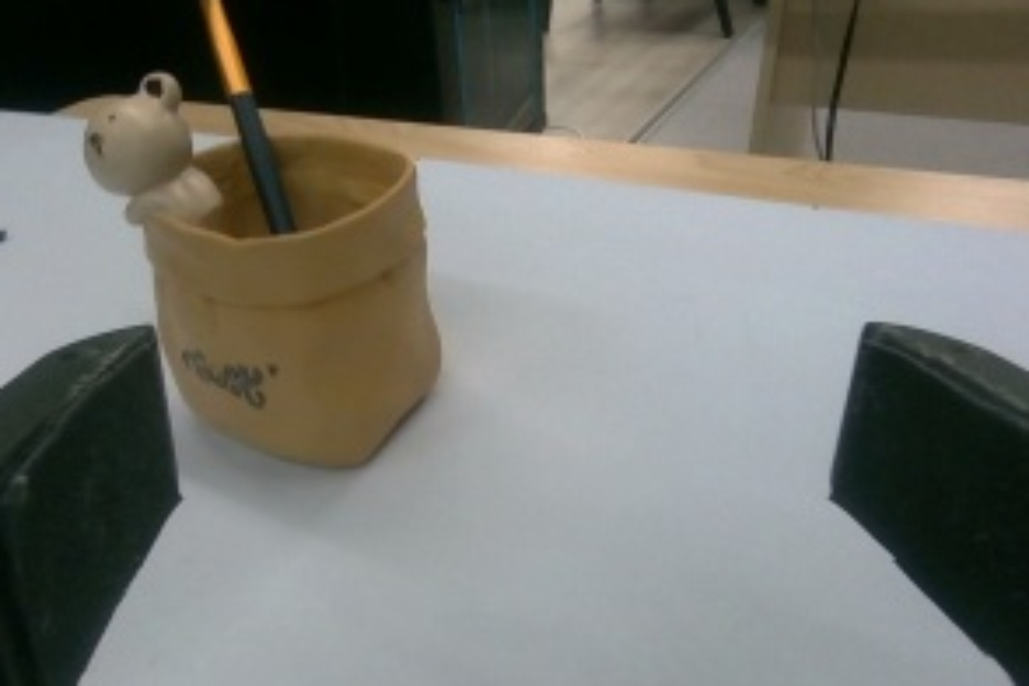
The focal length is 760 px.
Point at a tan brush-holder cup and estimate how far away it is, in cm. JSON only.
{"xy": [299, 337], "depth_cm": 19.7}
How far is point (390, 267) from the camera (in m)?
0.20
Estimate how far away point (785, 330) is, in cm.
25.9
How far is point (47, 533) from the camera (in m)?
0.07
